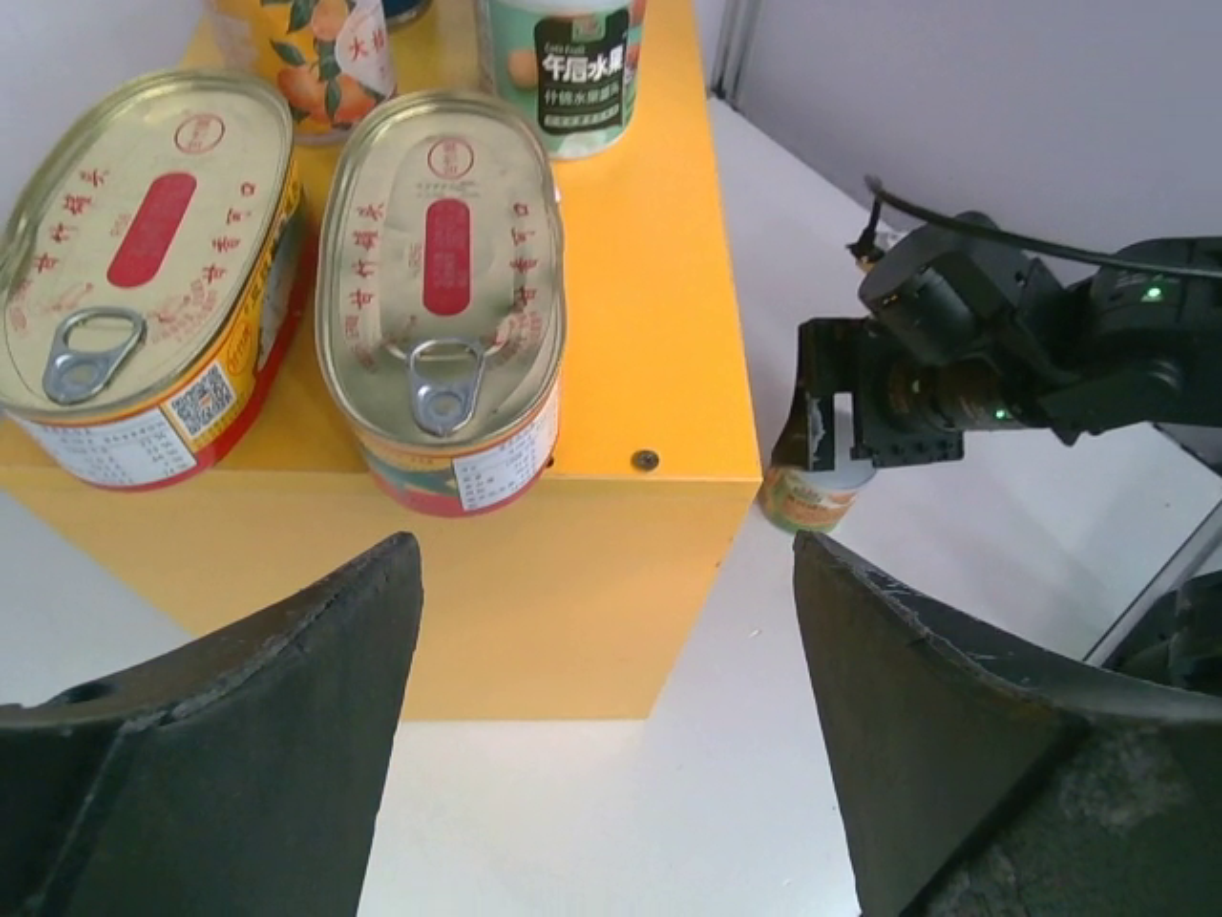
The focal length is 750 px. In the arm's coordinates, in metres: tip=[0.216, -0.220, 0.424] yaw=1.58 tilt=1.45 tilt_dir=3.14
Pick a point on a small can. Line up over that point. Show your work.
Small can: pixel (562, 58)
Where the gripper would land: (568, 821)
Offset right in the picture ~ -0.015 m
Offset up in the picture ~ 0.208 m
Picture right, in the arm's axes = (cos(yaw), sin(yaw)) = (cos(1.58), sin(1.58)) = (-0.009, 1.000)
Picture up, in the arm's axes = (-sin(yaw), cos(yaw)) = (-1.000, -0.009)
Move = offset right * picture right + offset up * picture up = -0.015 * (-0.009, 1.000) + 0.208 * (-1.000, -0.009) = (-0.208, -0.017) m
Target = tip + move = (0.216, -0.220) + (-0.208, -0.017) = (0.008, -0.237) m
Distance to move = sqrt((-0.208)**2 + (-0.017)**2) = 0.209 m
Lined up already (within 0.02 m)? 0.209 >= 0.02, so no
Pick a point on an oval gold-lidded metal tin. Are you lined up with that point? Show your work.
Oval gold-lidded metal tin: pixel (440, 295)
Where the gripper would land: (568, 821)
Offset right in the picture ~ -0.047 m
Offset up in the picture ~ 0.092 m
Picture right, in the arm's axes = (cos(yaw), sin(yaw)) = (cos(1.58), sin(1.58)) = (-0.009, 1.000)
Picture up, in the arm's axes = (-sin(yaw), cos(yaw)) = (-1.000, -0.009)
Move = offset right * picture right + offset up * picture up = -0.047 * (-0.009, 1.000) + 0.092 * (-1.000, -0.009) = (-0.092, -0.048) m
Target = tip + move = (0.216, -0.220) + (-0.092, -0.048) = (0.124, -0.268) m
Distance to move = sqrt((-0.092)**2 + (-0.048)**2) = 0.104 m
Lined up (within 0.02 m)? 0.104 >= 0.02, so no
